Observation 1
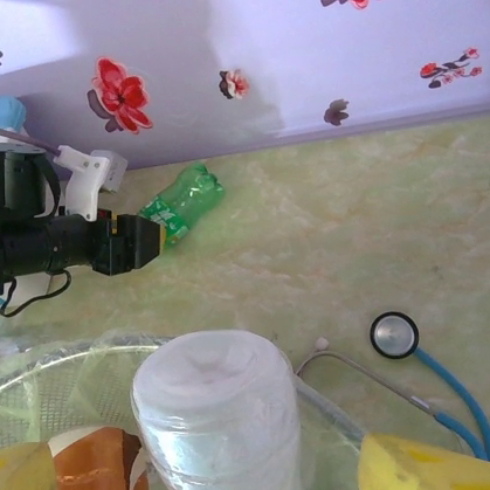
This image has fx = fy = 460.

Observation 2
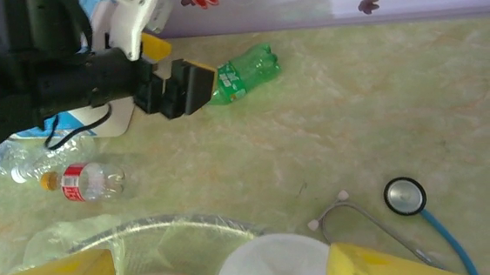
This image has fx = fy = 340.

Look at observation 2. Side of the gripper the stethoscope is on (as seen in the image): right
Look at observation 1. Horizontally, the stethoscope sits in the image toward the right.
